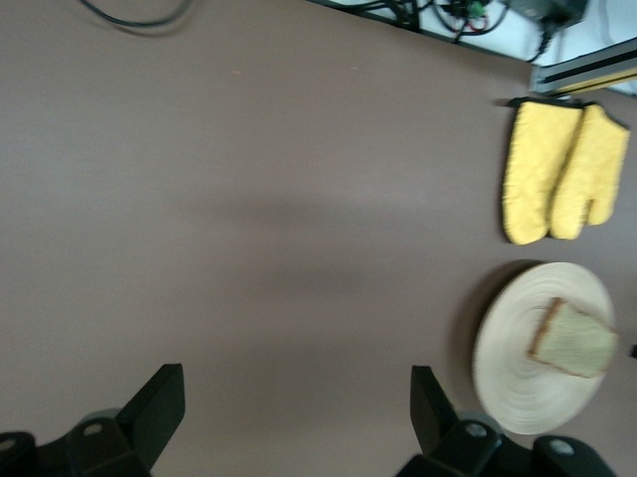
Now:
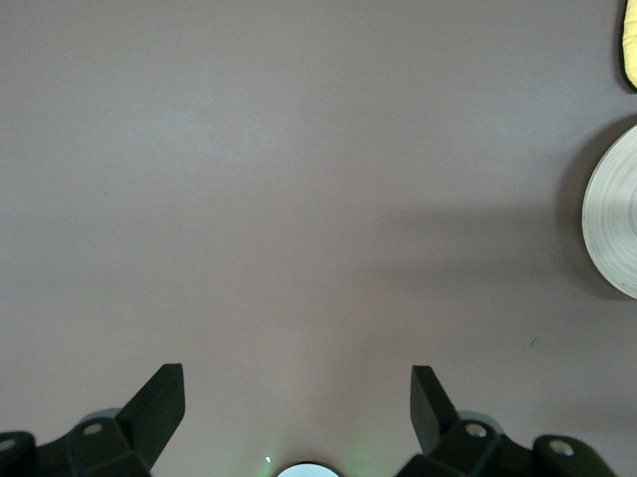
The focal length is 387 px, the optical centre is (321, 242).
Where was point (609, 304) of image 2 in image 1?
hidden
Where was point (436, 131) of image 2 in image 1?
[347, 271]
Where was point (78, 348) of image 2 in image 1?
out of view
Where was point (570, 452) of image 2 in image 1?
on the gripper
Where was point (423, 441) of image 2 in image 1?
on the gripper
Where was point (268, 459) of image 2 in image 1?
out of view
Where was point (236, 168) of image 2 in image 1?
[97, 311]
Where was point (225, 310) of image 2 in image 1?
out of view
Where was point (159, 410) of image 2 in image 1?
on the gripper
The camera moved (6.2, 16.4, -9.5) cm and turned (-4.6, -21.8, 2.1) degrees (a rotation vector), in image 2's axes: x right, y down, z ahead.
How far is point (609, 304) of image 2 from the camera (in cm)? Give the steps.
In image 1: hidden, so can't triangulate
Depth ~ 63.4 cm
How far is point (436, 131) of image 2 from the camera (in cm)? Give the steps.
In image 1: (347, 271)
Lens distortion: small
With the camera's turn undone = (347, 271) rotated by (4.6, 21.8, -2.1) degrees = (507, 237)
Disparity in y = 237 - 131 = 106 px
Pixels from centre = 237 - 242 = -5 px
Depth = (focal length * move down - pixels from centre * move ahead) / disparity = (387 * 16.4 - (-5) * (-9.5)) / 106 = (6346.8 - 47.5) / 106 = 6299.3 / 106 = 59.4 cm
